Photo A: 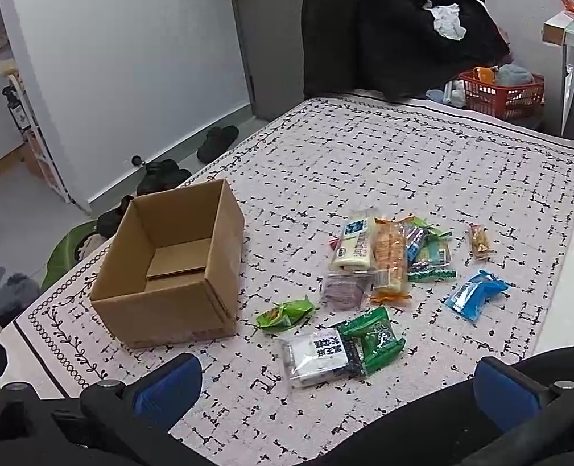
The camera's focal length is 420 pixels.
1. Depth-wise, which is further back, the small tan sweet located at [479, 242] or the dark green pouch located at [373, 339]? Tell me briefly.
I think the small tan sweet.
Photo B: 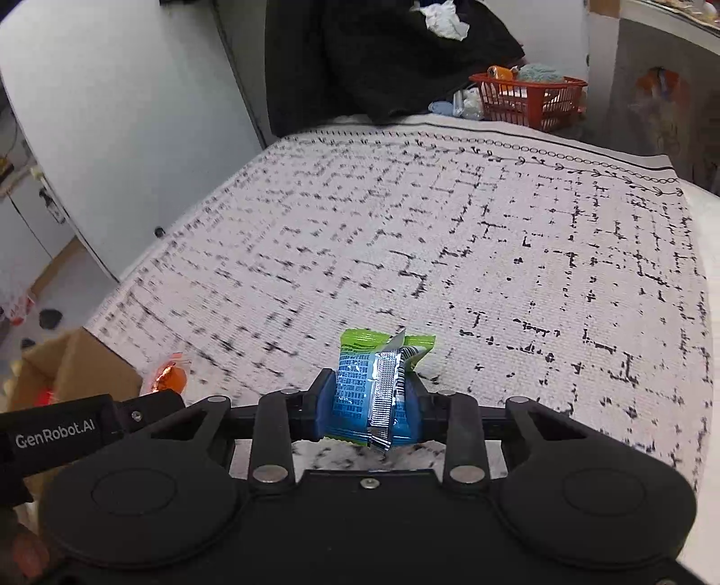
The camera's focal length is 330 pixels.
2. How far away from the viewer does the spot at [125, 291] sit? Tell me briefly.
I'd say 35.2 cm.
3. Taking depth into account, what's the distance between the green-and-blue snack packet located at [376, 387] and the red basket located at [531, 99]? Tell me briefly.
Somewhere around 44.0 cm.
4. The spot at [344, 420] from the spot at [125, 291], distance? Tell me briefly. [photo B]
It comes to 38.9 cm.
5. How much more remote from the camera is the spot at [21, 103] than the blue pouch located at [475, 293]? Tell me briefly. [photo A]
About 101.3 cm.
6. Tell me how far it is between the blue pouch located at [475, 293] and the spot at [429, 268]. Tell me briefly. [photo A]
Estimated: 6.6 cm.
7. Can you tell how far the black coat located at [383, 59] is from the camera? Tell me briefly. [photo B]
41.7 cm or so.
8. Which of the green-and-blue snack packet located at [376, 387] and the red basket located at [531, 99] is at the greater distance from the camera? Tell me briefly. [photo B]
The red basket sits farther back.
